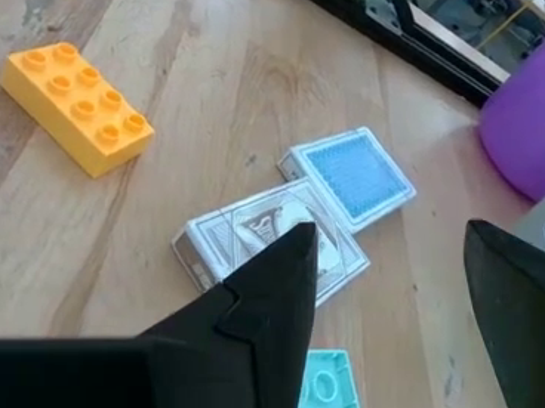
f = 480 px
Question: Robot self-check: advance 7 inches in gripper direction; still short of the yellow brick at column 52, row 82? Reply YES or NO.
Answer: NO

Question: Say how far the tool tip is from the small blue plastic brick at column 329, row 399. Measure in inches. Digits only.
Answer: 5.5

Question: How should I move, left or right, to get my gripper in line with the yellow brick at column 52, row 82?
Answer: left

